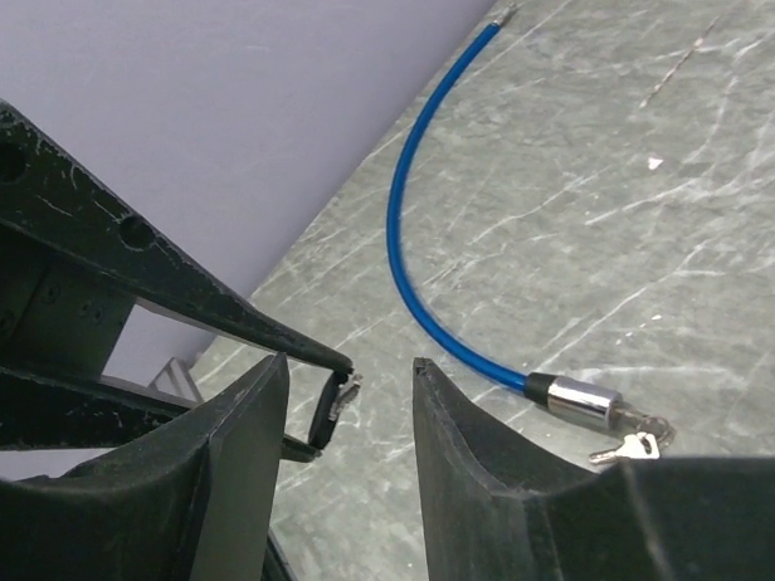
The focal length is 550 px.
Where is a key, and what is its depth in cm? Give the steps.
Location: (638, 447)
Edge pixels: (598, 451), (657, 444)
Size in the image = √((657 − 598)² + (451 − 444)²) = 59 px
Real size ≈ 3.4 cm
Depth = focal length × real size ÷ size in the image = 550 × 3.4 ÷ 59 = 31.7 cm
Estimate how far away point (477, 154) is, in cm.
55.2
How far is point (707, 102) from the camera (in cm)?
42.5
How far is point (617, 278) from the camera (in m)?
0.397
